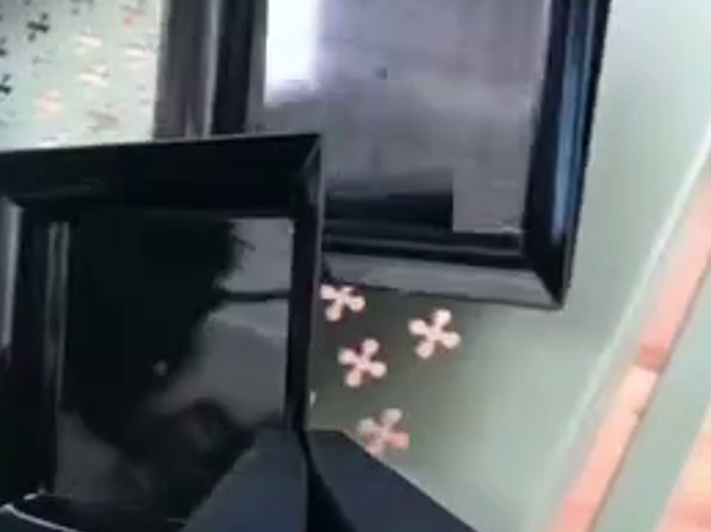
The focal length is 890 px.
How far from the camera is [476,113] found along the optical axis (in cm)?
12.5

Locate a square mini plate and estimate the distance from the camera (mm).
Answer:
(130, 338), 128 mm

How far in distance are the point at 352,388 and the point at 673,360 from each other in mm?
165

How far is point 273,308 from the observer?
0.393ft

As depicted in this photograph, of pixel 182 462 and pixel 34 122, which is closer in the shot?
pixel 182 462

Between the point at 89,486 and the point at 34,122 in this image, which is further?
the point at 34,122

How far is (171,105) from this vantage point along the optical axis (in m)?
0.136

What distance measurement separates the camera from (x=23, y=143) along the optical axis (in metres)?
0.170

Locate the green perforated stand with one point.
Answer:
(487, 409)

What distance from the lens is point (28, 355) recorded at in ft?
0.425

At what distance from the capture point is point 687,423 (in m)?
0.258

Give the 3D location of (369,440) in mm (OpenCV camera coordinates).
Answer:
(2, 24, 124)

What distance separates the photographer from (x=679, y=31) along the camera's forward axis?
0.137 m

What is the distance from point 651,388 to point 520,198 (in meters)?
0.164

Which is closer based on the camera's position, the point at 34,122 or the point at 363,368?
the point at 363,368

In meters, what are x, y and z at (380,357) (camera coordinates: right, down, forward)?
(0.003, 0.013, 0.129)

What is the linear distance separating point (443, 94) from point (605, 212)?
0.090 ft

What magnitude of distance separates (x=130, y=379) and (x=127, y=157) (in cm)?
3.3

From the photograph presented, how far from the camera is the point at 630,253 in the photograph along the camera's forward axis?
125 millimetres
